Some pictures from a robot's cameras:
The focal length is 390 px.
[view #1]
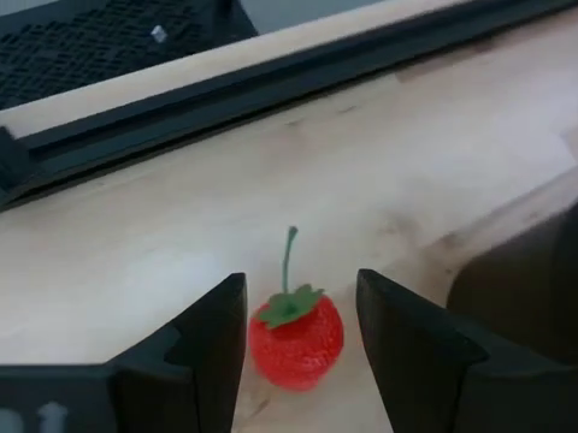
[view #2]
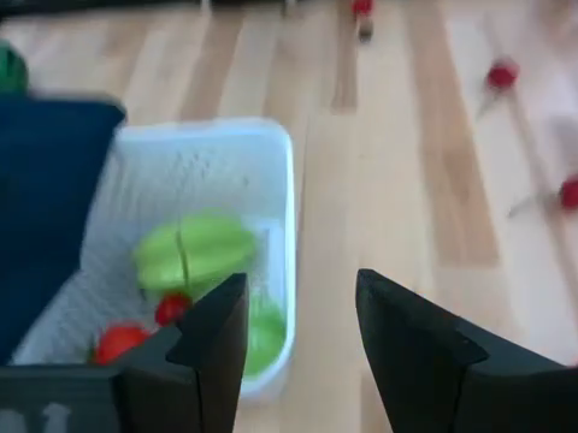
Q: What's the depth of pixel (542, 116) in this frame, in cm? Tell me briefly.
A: Looks like 33.4 cm.
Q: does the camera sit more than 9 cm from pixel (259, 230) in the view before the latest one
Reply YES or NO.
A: YES.
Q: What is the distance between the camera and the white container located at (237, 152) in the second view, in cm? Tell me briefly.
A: I'd estimate 24.4 cm.
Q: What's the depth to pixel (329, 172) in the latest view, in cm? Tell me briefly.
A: That's 31.8 cm.
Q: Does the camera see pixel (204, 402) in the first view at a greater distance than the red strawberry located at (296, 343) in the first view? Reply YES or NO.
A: NO.
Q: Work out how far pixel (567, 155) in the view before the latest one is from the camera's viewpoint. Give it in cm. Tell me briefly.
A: I'd say 24.5 cm.
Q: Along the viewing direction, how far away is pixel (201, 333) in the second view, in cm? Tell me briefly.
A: Looks like 6.8 cm.
